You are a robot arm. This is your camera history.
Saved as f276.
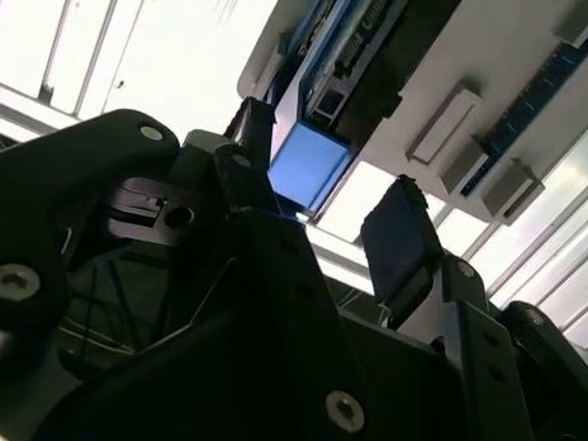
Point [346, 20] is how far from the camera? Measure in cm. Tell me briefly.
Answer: Close to 16.4 cm.
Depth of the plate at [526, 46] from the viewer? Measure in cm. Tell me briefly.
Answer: Depth: 28.9 cm.
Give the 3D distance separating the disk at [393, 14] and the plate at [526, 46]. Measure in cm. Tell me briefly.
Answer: Approximately 18.6 cm.
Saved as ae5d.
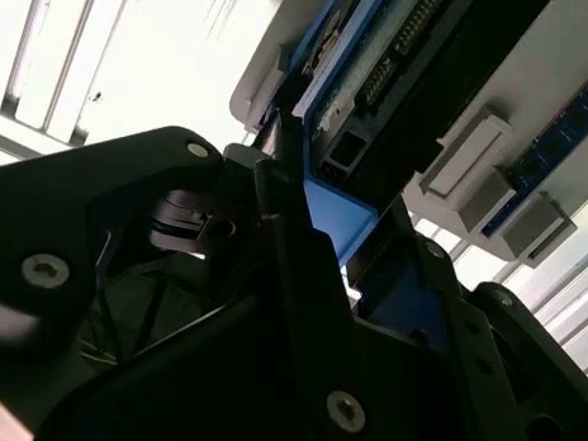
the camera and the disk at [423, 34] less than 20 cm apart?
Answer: Yes.
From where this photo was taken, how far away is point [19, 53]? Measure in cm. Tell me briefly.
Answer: The depth is 26.1 cm.
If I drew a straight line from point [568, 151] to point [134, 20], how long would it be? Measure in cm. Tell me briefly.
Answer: Just about 23.0 cm.
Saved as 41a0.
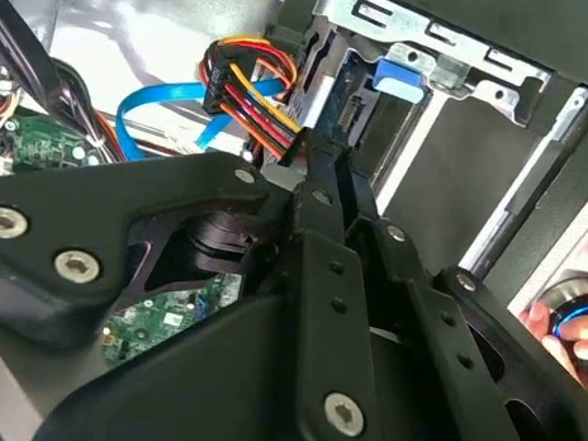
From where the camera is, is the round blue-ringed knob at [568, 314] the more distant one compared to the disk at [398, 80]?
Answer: Yes.
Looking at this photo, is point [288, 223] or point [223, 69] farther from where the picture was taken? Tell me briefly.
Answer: The farther one is point [223, 69].
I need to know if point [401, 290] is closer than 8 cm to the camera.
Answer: No.
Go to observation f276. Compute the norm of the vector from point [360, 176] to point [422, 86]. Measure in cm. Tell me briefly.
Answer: They're about 7.6 cm apart.
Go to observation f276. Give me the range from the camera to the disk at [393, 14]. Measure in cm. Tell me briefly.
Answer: Maybe 14.3 cm.
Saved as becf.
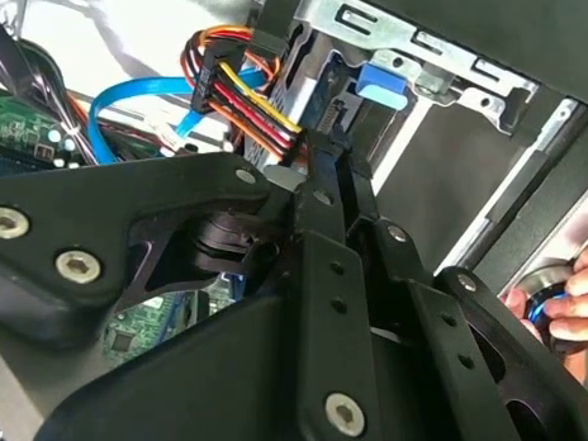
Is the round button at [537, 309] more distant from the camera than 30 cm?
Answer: Yes.
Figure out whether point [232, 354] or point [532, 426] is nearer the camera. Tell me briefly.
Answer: It looks like point [232, 354] is nearer.
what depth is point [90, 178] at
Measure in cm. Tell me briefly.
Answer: Around 8.5 cm.
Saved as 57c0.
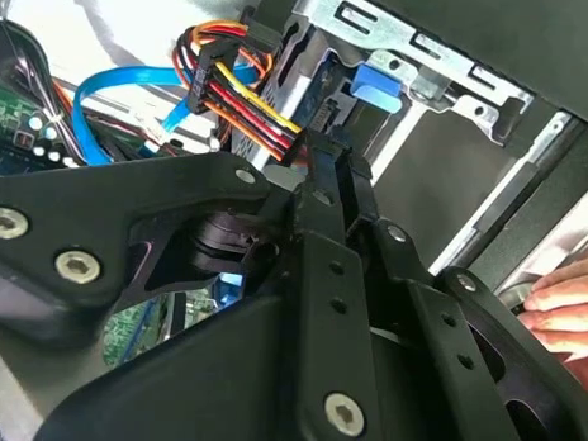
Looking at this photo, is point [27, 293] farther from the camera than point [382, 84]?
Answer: No.
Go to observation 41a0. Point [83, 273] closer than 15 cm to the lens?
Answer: Yes.
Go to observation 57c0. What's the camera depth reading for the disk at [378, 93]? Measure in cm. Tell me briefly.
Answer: 15.9 cm from the camera.
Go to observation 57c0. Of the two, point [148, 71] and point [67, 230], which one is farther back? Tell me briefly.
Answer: Point [148, 71] is more distant.
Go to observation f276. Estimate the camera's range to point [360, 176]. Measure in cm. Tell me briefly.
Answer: Looks like 35.0 cm.
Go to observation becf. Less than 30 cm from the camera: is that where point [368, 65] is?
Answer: Yes.
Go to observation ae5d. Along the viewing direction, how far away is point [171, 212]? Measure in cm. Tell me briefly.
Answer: Maybe 10.3 cm.
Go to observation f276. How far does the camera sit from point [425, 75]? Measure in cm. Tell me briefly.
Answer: The camera is 29.9 cm from point [425, 75].
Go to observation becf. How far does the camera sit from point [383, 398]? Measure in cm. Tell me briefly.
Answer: Approximately 7.9 cm.
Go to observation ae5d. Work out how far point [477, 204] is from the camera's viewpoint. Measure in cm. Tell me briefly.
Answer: Its depth is about 28.6 cm.
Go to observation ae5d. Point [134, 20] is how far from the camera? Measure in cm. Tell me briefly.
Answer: Depth: 25.1 cm.
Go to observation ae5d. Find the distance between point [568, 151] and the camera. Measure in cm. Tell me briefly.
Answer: Point [568, 151] sits about 25.1 cm away.
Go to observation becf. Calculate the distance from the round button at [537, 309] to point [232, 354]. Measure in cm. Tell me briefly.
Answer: 42.8 cm or so.
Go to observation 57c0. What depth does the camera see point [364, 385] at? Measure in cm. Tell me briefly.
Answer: 7.0 cm, roughly.
